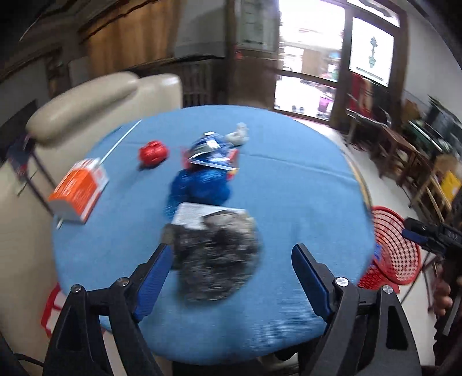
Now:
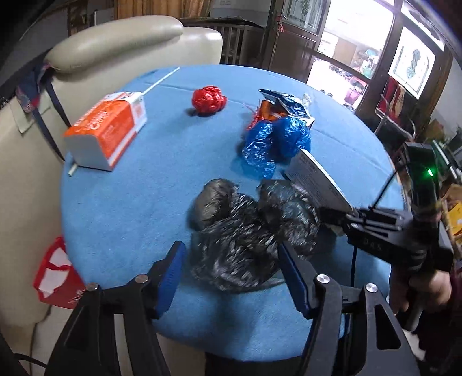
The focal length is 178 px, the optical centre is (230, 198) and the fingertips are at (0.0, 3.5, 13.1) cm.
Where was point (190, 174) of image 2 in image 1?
[146, 219]
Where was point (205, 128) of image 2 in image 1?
[153, 178]
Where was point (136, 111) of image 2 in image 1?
[97, 174]
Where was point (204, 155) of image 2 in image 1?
[154, 202]
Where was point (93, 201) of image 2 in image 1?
[74, 246]
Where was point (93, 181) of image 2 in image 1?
[73, 232]
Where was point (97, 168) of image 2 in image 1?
[76, 221]
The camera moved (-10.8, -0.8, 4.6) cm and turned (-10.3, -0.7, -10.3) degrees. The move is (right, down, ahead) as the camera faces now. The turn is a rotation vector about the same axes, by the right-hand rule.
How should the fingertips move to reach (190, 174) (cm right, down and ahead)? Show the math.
Same point in image 1: (146, 219)
Lens distortion: too large to triangulate
Estimated depth ~ 23.6 cm
Right of the camera ~ -5.5 cm
Down from the camera ~ -3.2 cm
From the fingertips = (right, down, depth) - fingertips = (-5.5, -3.2, 23.6) - (0.0, 3.5, 13.1) = (-5.5, -6.7, 10.5) cm
Between the fingers? no
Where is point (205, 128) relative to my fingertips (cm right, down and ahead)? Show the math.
Same point in image 1: (153, 178)
Lens distortion: too large to triangulate
Estimated depth ~ 30.0 cm
Right of the camera ~ -4.6 cm
Down from the camera ~ -12.6 cm
From the fingertips = (right, down, depth) - fingertips = (-4.6, -12.6, 30.0) - (0.0, 3.5, 13.1) = (-4.6, -16.1, 16.9) cm
Between the fingers? no
